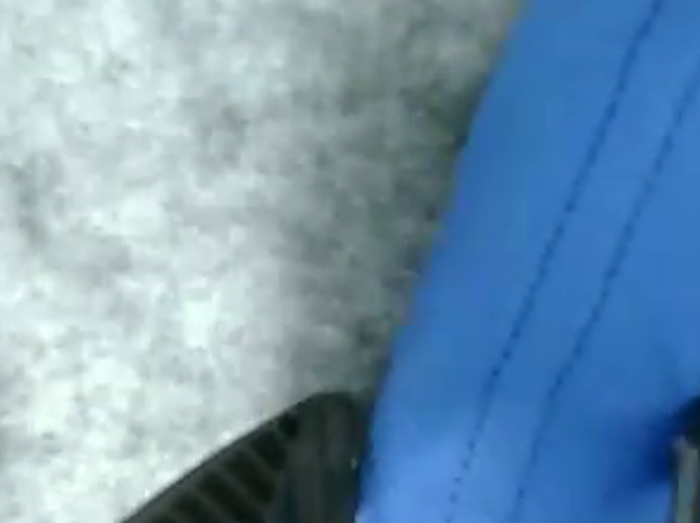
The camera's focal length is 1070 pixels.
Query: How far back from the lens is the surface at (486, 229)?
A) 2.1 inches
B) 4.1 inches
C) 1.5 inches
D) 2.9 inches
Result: B)
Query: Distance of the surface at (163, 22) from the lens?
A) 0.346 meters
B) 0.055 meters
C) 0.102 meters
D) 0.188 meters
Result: C)
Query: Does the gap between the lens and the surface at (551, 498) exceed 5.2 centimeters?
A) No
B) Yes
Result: B)
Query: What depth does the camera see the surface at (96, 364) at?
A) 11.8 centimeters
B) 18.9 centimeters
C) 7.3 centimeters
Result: A)
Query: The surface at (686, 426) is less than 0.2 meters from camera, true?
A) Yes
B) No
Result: A)
